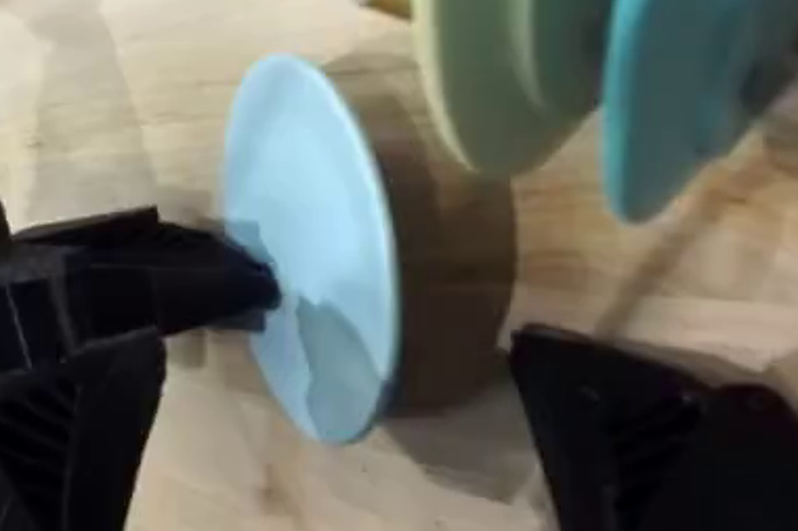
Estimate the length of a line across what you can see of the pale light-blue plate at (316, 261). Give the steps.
Actual size ≈ 10.9 cm
Opposite edges: (271, 55), (355, 439)
Size in pixels = √((355 - 271)² + (439 - 55)²) = 393 px
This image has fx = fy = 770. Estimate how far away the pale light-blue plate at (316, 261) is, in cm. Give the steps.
Depth = focal length · actual size / size in pixels = 770 · 10.9 / 393 = 21.4 cm
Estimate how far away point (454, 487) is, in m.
0.229
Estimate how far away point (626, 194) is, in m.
0.102
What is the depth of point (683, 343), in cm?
18.2
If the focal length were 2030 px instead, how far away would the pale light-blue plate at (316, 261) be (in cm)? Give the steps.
Depth = focal length · actual size / size in pixels = 2030 · 10.9 / 393 = 56.3 cm
